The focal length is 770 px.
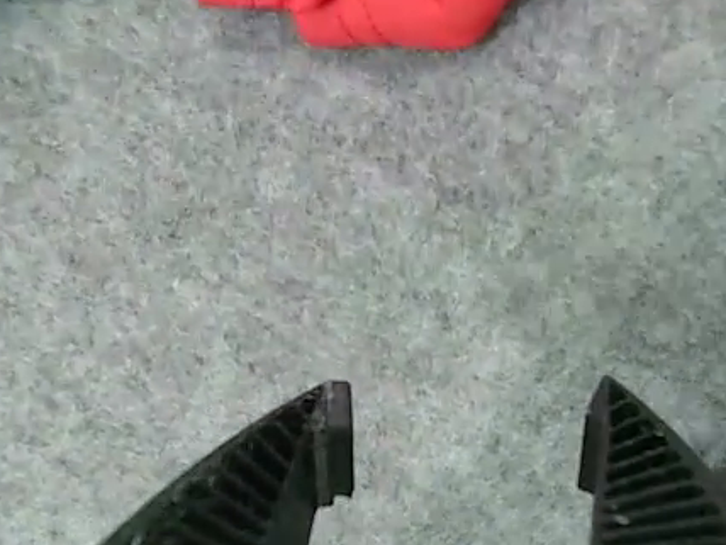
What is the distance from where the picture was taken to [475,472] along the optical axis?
8.03 inches

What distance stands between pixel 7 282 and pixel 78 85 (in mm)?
54

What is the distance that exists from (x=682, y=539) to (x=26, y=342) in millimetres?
170

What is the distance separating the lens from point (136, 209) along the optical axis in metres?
0.196

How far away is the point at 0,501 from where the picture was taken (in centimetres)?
21.5

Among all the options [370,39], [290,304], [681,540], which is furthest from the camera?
[290,304]

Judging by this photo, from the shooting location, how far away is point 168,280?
0.653 feet

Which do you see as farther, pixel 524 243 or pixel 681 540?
pixel 524 243

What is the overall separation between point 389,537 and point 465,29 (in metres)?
0.132

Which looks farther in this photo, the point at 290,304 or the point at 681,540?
the point at 290,304

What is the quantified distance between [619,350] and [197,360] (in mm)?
109

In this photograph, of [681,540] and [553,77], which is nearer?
[681,540]

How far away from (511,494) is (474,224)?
0.073 meters

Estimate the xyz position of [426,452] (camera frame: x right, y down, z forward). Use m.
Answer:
(0.017, 0.048, 0.204)

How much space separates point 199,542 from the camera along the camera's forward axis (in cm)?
9.1

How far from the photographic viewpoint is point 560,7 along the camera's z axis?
0.180m

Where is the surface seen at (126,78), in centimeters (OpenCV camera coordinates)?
(-5.7, -4.7, 19.0)

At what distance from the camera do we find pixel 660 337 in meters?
0.194

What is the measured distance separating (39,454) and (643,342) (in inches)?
6.38

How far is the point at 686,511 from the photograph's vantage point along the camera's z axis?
96 mm

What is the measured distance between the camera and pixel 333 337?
0.199 m

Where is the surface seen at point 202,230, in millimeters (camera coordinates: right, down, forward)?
(-40, -11, 196)

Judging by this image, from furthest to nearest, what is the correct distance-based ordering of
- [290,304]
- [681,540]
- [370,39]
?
[290,304], [370,39], [681,540]
